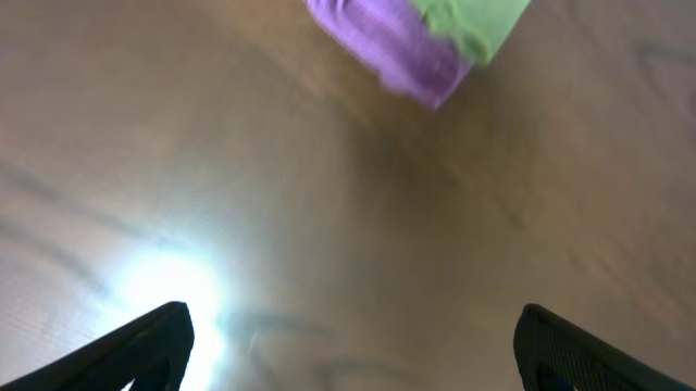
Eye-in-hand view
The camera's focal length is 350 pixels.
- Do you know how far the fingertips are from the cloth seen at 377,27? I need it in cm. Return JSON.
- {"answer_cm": 25.2}
